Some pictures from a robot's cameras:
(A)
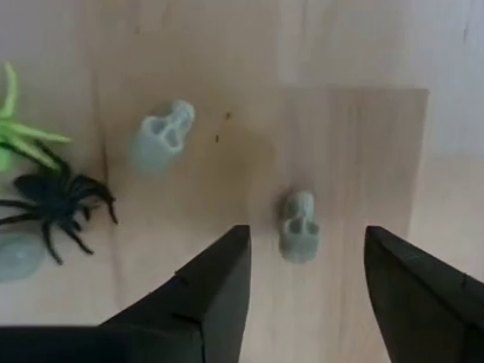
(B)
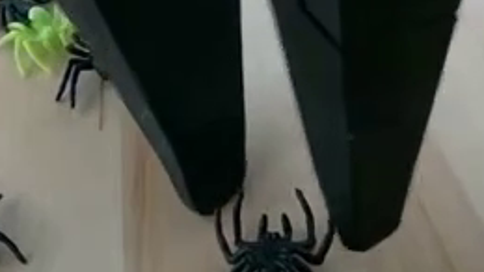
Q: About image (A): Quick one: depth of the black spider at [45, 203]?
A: 4.0 inches
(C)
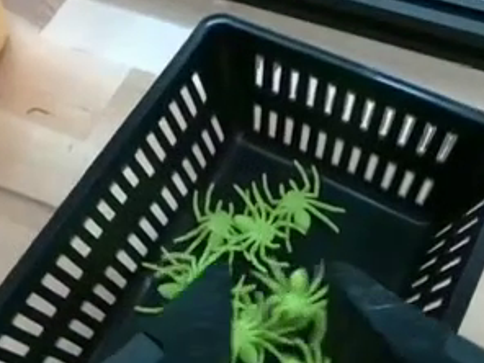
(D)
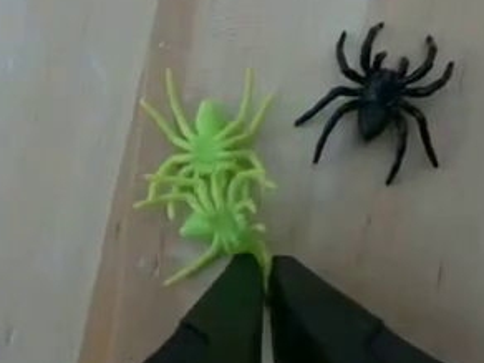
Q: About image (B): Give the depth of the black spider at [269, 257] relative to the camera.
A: 4.6 inches
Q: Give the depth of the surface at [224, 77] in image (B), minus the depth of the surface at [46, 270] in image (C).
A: -0.9 inches
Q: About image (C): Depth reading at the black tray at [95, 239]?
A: 6.6 inches
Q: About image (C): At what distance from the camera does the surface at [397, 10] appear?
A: 8.9 inches
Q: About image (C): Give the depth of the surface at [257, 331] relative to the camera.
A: 7.0 inches
